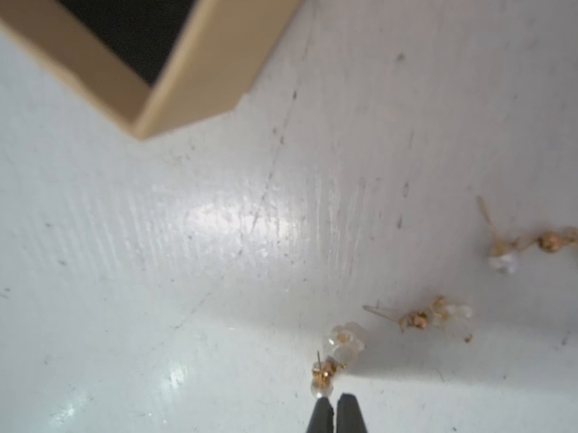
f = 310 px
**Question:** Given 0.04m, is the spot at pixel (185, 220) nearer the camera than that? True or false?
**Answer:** false

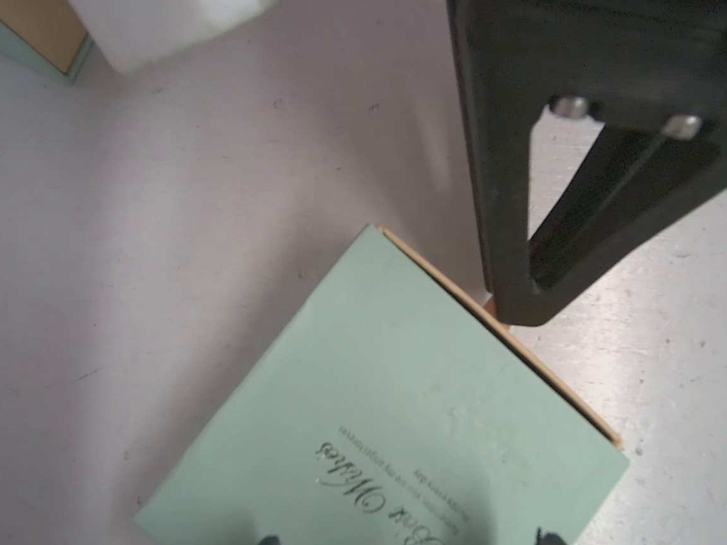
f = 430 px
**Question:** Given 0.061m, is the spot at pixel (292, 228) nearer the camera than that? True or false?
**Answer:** false

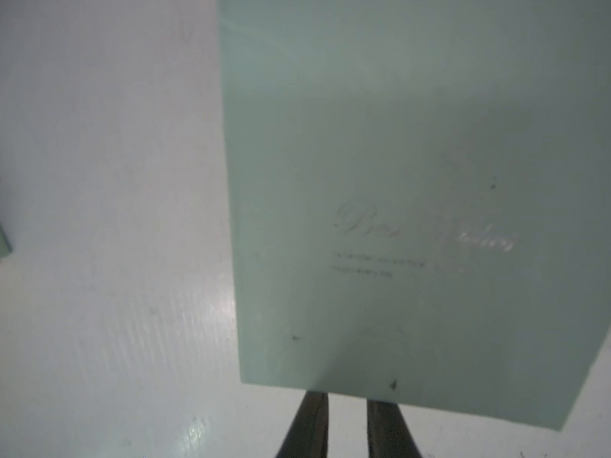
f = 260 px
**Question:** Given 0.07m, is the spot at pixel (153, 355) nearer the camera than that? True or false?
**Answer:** false

